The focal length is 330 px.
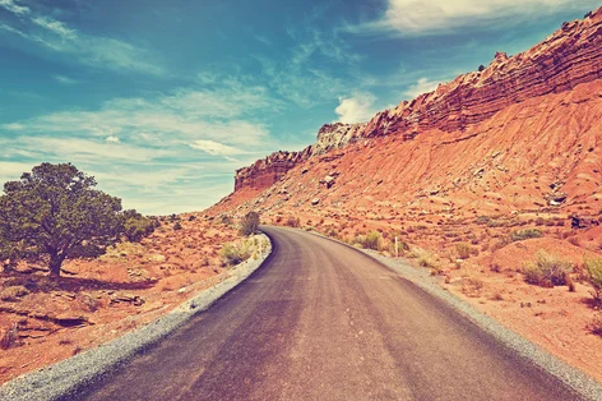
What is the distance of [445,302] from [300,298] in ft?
13.4

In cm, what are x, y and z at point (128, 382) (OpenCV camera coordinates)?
(-239, 252, 476)

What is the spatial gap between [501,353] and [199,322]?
6.09 meters

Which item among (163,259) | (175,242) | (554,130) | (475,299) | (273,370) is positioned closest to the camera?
(273,370)

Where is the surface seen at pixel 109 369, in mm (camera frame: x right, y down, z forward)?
(-2881, 2547, 5182)

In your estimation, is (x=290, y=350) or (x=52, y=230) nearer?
(x=290, y=350)

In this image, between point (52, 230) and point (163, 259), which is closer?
point (52, 230)

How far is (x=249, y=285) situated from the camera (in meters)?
11.7

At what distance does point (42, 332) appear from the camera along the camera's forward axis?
9.90 m

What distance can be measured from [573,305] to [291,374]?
8.33 meters

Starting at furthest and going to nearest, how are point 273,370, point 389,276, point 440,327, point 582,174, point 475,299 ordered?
1. point 582,174
2. point 389,276
3. point 475,299
4. point 440,327
5. point 273,370

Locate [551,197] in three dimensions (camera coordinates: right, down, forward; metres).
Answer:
(31.67, -0.41, 39.28)

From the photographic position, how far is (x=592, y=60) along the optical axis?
2001 inches

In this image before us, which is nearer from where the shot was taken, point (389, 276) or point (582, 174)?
point (389, 276)

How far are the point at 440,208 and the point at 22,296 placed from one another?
45095mm

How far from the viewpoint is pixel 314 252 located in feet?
67.3

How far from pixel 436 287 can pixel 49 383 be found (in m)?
10.3

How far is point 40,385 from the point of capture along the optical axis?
488 cm

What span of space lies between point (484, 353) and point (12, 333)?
11.4 meters

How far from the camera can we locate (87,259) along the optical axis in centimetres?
1884

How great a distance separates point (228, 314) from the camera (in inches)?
317

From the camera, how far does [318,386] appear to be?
14.6 feet

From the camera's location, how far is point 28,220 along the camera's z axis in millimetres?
13532
